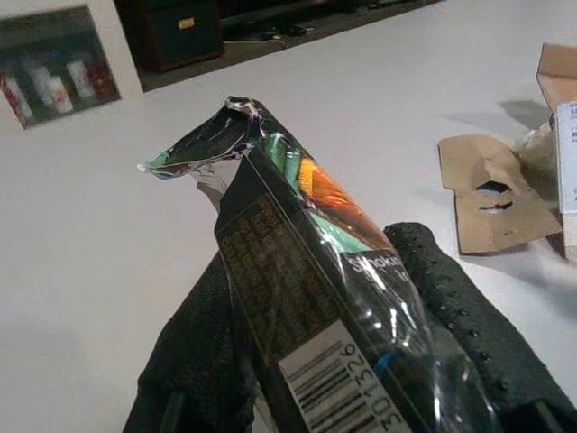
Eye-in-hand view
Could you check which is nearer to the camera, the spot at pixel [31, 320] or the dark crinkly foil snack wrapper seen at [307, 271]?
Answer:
The dark crinkly foil snack wrapper seen at [307, 271] is nearer.
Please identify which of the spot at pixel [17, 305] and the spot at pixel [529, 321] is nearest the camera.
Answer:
Pretty sure it's the spot at pixel [529, 321].
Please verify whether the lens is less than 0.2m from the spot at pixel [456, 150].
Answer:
no
